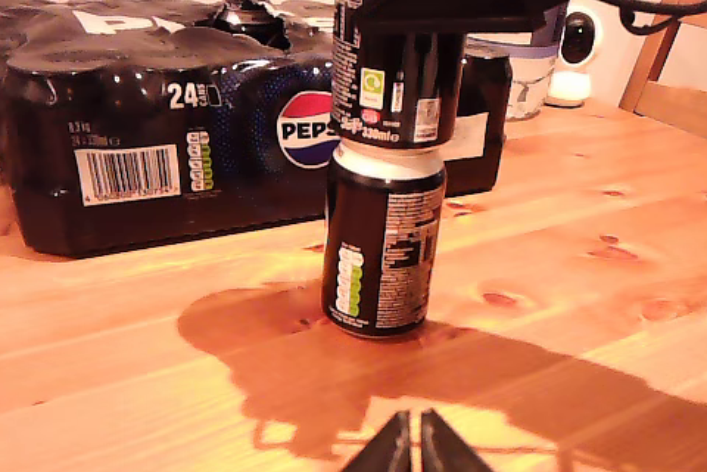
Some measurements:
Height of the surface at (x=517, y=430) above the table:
0 centimeters
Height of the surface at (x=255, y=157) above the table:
6 centimeters
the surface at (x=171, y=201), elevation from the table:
3 centimeters
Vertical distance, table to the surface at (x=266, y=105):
9 centimeters
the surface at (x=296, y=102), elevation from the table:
9 centimeters
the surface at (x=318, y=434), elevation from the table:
0 centimeters
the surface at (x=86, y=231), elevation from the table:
2 centimeters
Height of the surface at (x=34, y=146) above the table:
7 centimeters
